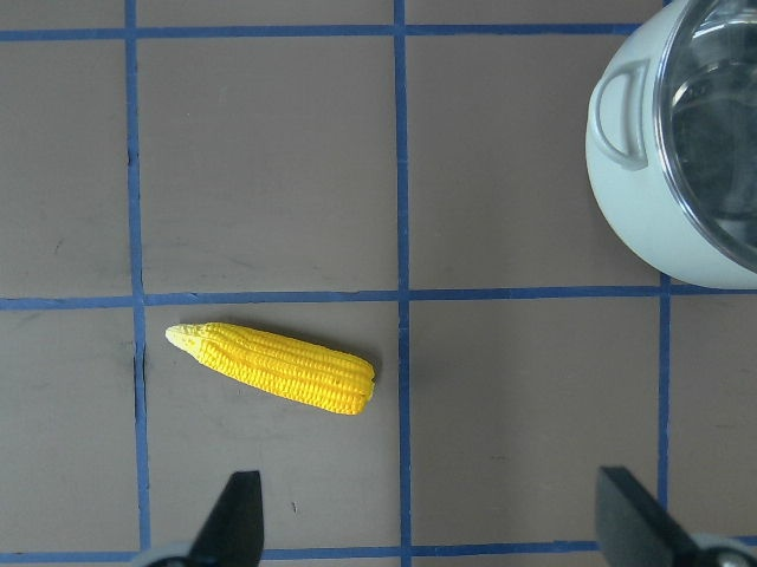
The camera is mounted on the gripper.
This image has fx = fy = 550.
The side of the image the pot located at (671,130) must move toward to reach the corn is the left.
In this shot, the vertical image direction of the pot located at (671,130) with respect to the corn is up.
